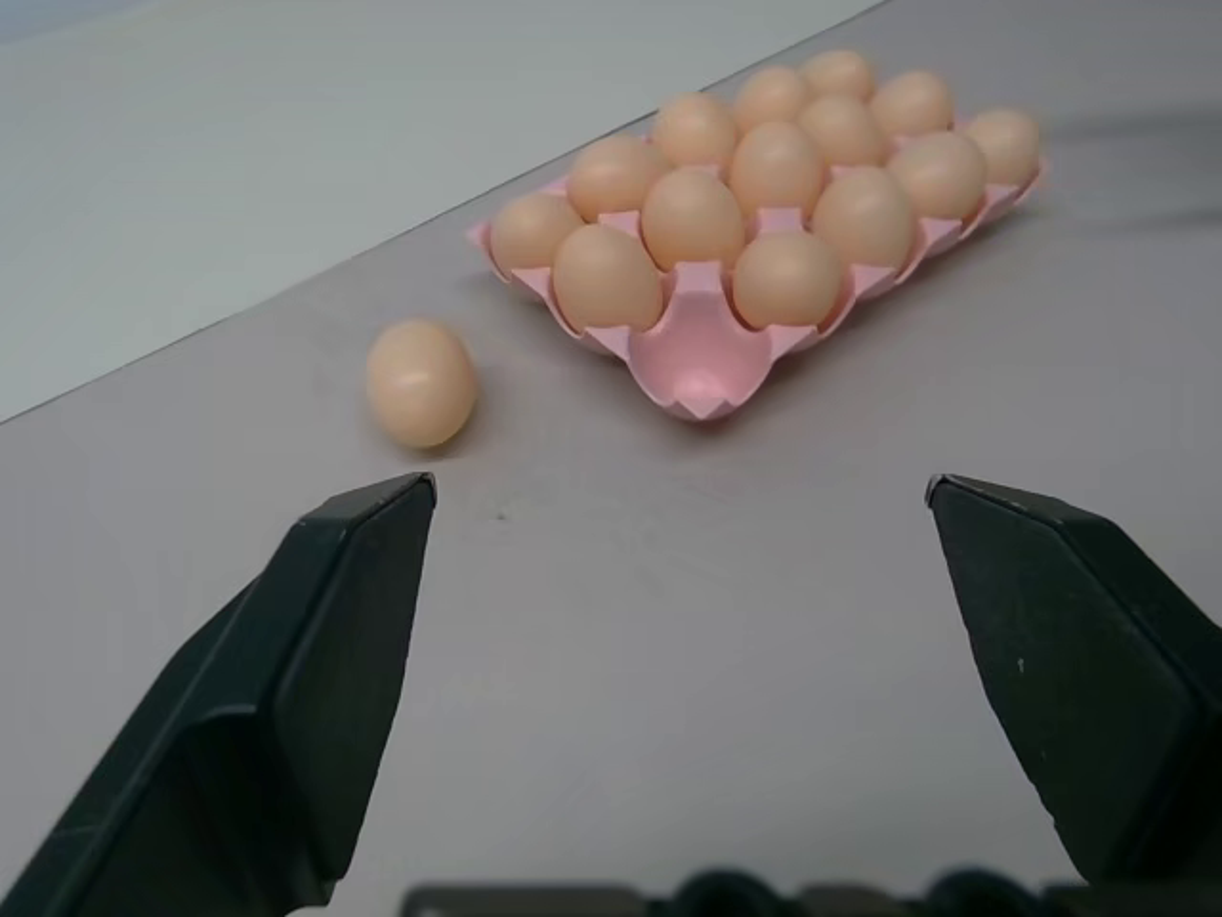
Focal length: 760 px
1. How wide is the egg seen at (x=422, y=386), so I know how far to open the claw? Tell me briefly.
It's about 1.4 inches across.
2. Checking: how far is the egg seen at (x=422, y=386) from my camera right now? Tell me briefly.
Depth: 9.7 inches.
